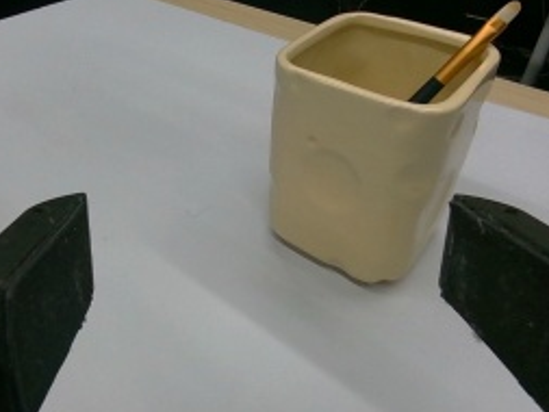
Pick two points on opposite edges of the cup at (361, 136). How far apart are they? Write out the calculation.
True size ≈ 12.9 cm
Edges: (318, 259), (402, 20)
Size in the image = √((402 - 318)² + (259 - 20)²) = 253 px
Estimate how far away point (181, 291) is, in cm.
24.7
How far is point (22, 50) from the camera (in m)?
0.485
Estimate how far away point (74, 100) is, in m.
0.406
